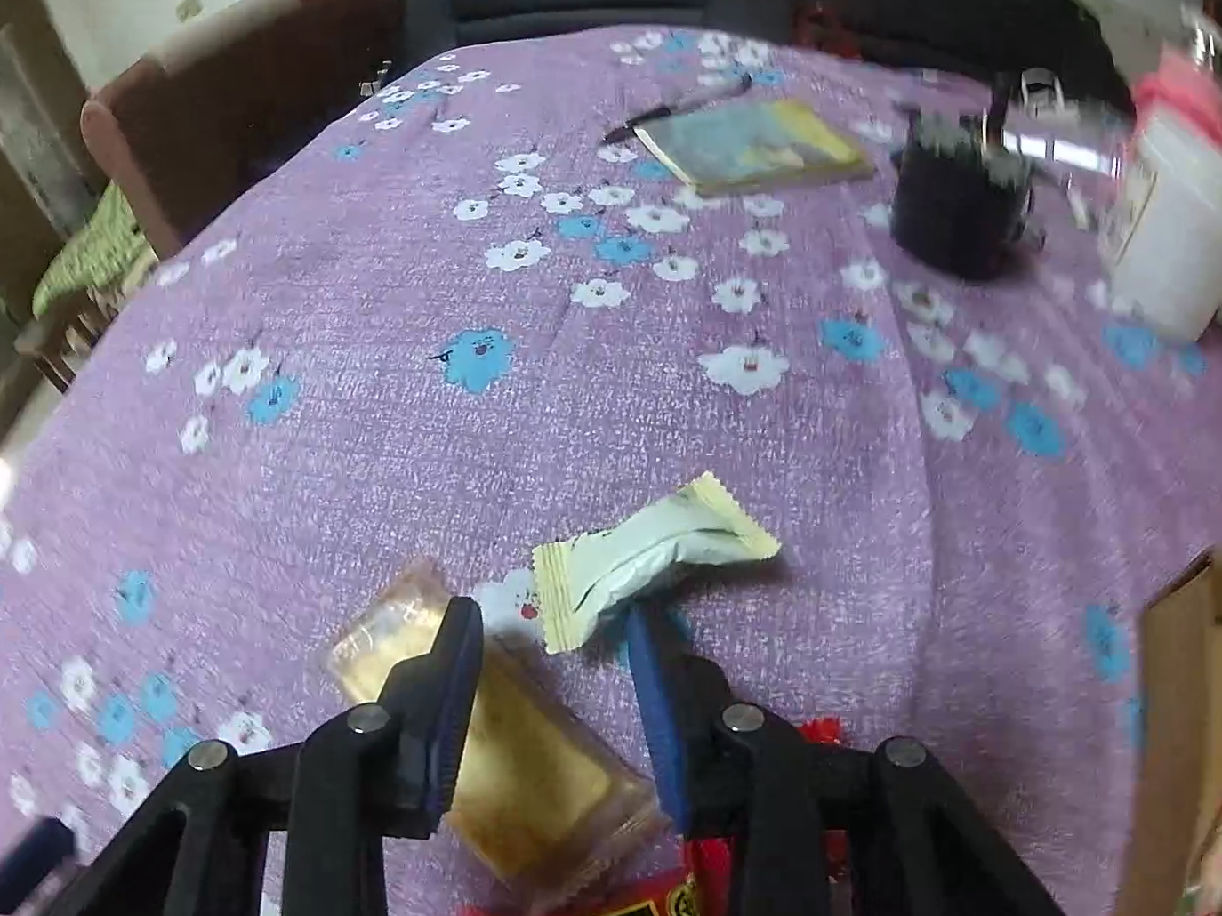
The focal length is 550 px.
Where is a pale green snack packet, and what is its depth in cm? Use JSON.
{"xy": [655, 558], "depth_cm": 12.1}
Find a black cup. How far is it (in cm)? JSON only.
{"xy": [961, 205], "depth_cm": 14.9}
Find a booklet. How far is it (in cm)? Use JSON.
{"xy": [757, 143], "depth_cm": 23.3}
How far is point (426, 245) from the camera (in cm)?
23.0
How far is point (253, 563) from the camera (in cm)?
15.7
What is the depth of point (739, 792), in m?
0.064
